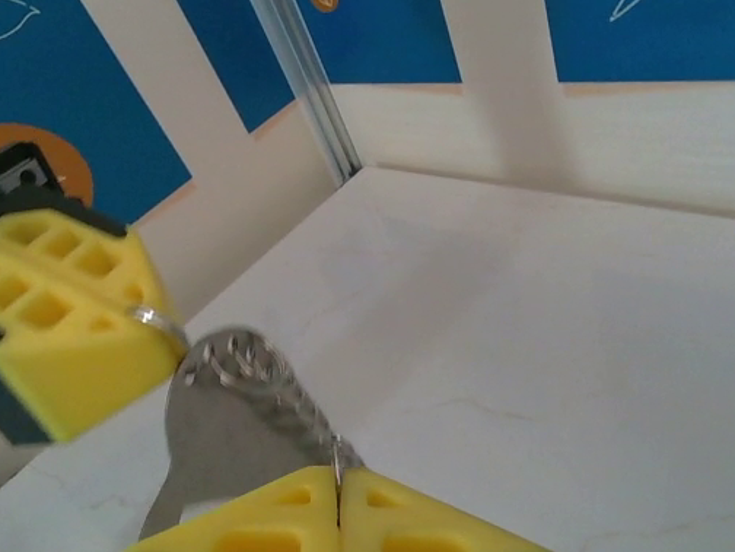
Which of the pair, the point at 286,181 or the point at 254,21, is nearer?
the point at 254,21

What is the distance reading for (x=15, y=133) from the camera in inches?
24.50

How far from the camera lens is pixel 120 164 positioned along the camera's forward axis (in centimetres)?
71.2

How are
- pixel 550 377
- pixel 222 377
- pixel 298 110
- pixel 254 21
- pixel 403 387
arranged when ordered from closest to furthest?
pixel 222 377 → pixel 550 377 → pixel 403 387 → pixel 254 21 → pixel 298 110

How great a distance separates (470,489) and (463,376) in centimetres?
11.4

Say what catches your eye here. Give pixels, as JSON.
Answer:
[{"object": "grey keyring", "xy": [213, 446]}]

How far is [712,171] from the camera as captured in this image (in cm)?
56.0

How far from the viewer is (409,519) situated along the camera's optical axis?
0.073 metres

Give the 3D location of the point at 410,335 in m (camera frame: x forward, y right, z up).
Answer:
(0.590, 0.043, -0.061)

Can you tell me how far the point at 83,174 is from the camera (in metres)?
0.684

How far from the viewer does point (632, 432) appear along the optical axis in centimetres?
43.2

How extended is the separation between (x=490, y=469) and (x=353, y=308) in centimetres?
26.3

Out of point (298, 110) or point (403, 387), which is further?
point (298, 110)

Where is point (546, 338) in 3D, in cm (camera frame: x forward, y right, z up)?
(52.7, 16.1, -5.6)

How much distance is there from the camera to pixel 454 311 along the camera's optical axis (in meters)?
0.596

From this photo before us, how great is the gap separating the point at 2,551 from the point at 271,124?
634 mm

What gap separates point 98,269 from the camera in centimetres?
14.9
